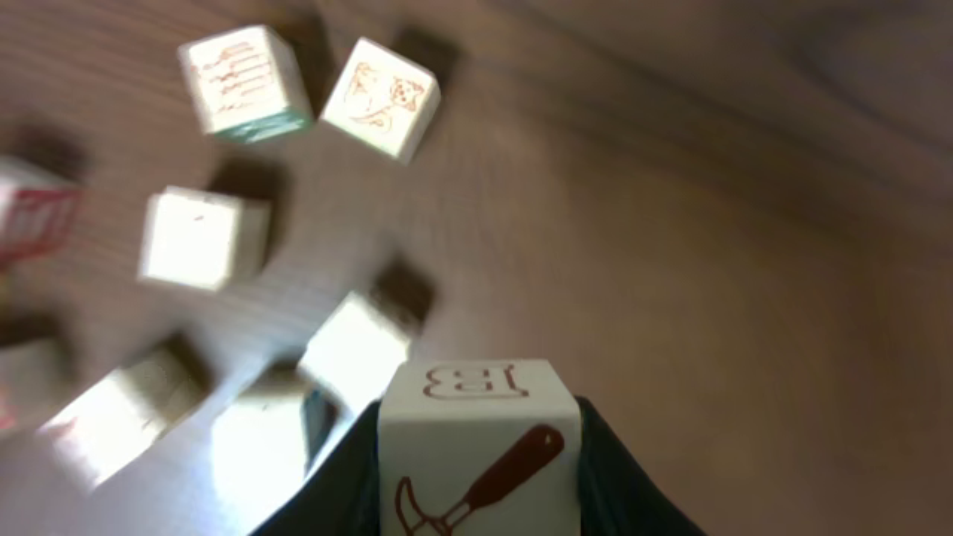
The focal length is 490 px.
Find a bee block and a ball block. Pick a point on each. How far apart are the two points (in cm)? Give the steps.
Bee block: pixel (240, 64), depth ≈ 17.6 cm
Ball block: pixel (384, 96), depth ≈ 17.5 cm
Difference in the image plane ≈ 5.5 cm
Depth difference = 17.6 - 17.5 = 0.1 cm
Total distance = sqrt(difference in the image plane^2 + depth difference^2) = sqrt(5.5^2 + 0.1^2) = 5.5 cm
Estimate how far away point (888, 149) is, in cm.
20.7
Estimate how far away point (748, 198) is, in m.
0.21
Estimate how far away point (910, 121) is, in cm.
20.5
